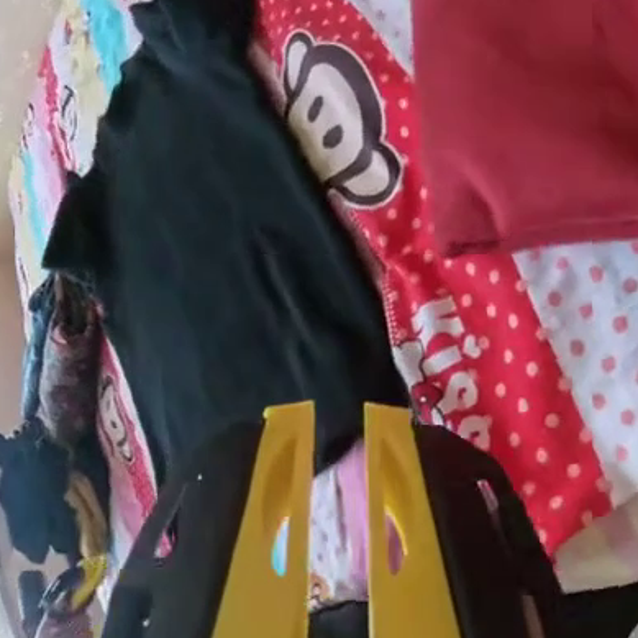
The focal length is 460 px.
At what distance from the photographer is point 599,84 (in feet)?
0.662

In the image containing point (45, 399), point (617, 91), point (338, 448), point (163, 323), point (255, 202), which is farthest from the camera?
point (45, 399)

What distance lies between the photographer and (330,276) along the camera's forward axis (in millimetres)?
396

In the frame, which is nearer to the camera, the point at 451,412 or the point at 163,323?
the point at 451,412

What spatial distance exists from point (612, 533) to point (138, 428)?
0.729 meters

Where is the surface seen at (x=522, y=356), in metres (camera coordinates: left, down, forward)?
(-0.125, 0.019, 0.267)

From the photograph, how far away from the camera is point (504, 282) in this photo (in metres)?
0.280

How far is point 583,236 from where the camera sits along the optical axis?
232 mm

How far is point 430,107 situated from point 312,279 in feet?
0.596

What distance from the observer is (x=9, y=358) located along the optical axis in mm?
1727

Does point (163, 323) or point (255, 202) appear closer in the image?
point (255, 202)

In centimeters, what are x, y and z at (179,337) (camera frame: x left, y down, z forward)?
(17.9, 1.9, 58.0)

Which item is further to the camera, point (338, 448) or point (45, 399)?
point (45, 399)

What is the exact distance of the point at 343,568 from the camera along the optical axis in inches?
13.94

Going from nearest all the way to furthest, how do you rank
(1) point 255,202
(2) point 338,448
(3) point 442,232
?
(3) point 442,232 → (2) point 338,448 → (1) point 255,202

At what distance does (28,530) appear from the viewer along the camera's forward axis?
82.1 cm

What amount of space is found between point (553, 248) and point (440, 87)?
4.82 inches

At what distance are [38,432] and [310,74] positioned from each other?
0.953 meters

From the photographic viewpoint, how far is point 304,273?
41.8cm

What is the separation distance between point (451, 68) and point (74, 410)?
92.9 centimetres

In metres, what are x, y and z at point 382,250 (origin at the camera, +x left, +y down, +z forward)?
(-0.049, -0.055, 0.361)

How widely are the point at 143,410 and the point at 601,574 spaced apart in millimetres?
638

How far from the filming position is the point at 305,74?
422mm
